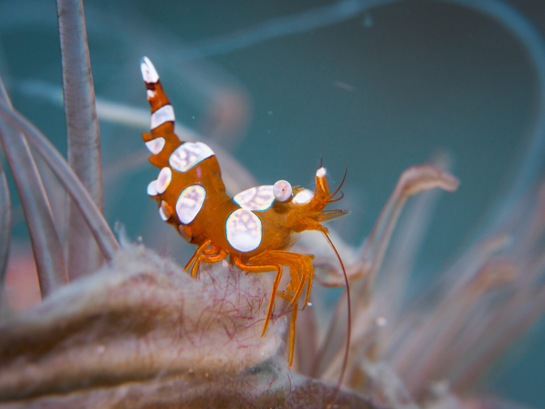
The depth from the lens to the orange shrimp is 0.9 inches.
